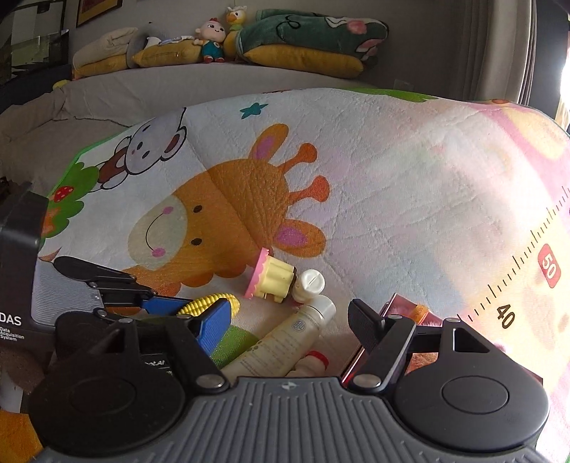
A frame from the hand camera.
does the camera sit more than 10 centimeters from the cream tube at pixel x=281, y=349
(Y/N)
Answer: Y
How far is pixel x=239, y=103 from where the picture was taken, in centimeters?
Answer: 40.1
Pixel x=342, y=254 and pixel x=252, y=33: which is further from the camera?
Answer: pixel x=252, y=33
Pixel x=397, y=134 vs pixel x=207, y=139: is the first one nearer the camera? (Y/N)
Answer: Y
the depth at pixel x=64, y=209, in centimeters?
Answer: 37.7
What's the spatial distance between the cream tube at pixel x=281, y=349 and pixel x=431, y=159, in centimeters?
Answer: 25.4
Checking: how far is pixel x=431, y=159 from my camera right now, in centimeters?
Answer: 25.9
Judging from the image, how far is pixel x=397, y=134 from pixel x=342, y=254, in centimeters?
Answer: 15.6
